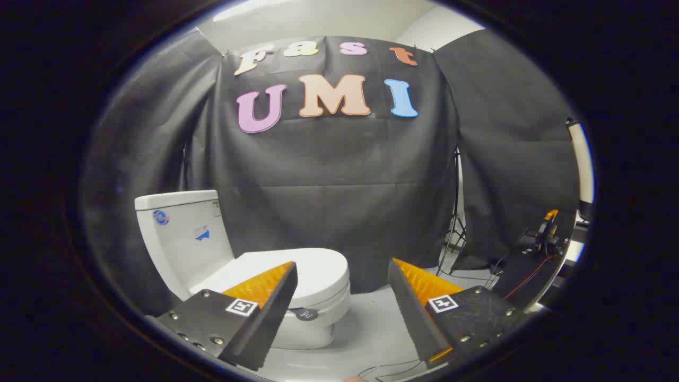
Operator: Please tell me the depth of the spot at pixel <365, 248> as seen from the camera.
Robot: 84.2 cm
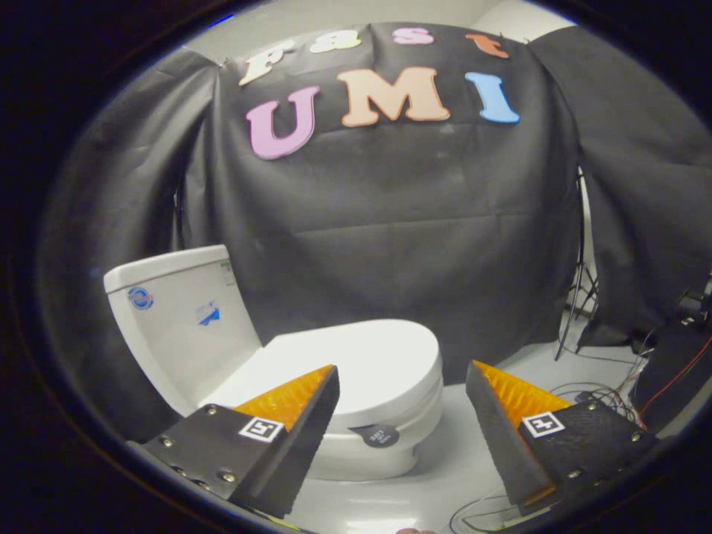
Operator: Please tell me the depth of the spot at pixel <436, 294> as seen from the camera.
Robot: 74.3 cm
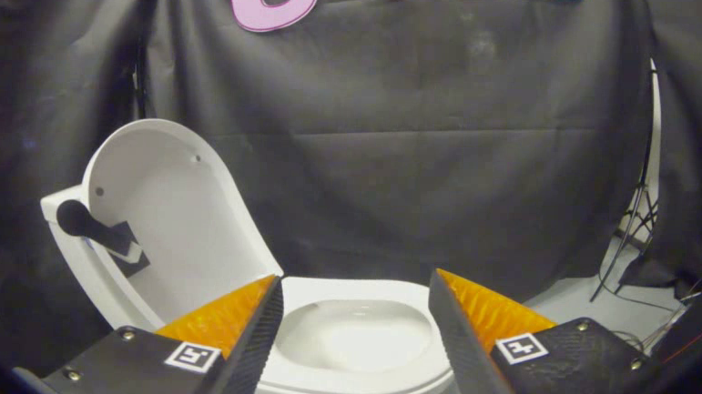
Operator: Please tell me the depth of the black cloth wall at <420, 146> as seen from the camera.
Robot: 68.2 cm
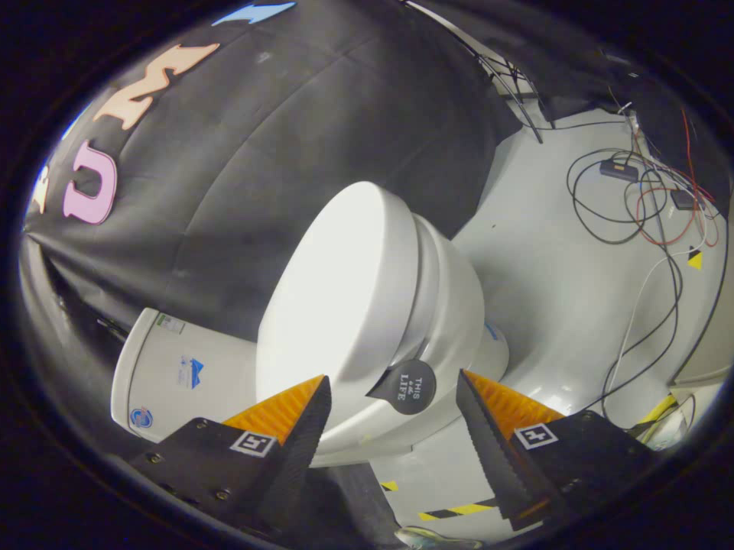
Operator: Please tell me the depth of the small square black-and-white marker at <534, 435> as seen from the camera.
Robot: 5.6 cm
